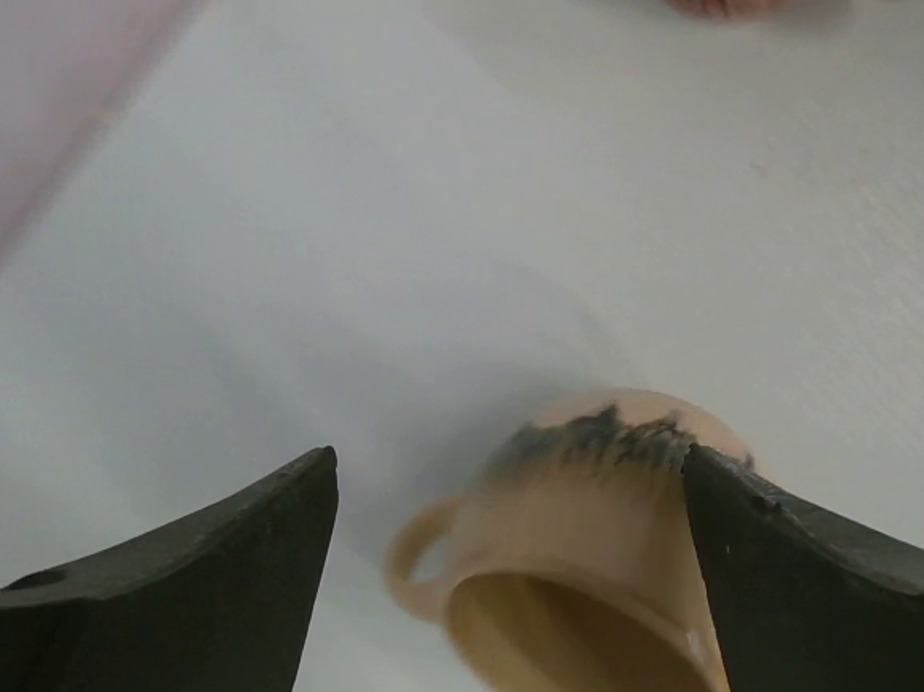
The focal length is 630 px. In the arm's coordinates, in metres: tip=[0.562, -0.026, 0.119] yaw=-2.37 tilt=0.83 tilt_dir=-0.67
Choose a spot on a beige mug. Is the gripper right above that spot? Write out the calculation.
Beige mug: at (555, 635)
Spot straight below the gripper: (522, 447)
Gap right in the picture ≈ 0.007 m
Gap up in the picture ≈ -0.060 m
Picture right, in the arm's axes = (cos(yaw), sin(yaw)) = (cos(-2.37), sin(-2.37)) = (-0.717, -0.697)
Picture up, in the arm's axes = (-sin(yaw), cos(yaw)) = (0.697, -0.717)
Move = gap right × picture right + gap up × picture up = 0.007 × (-0.717, -0.697) + (-0.060) × (0.697, -0.717) = (-0.047, 0.038) m
Goal = tip + move = (0.562, -0.026) + (-0.047, 0.038) = (0.515, 0.012) m
Distance to move = √((-0.047)² + 0.038²) = 0.060 m
Lined up (within 0.02 m)? 0.060 ≥ 0.02, so no
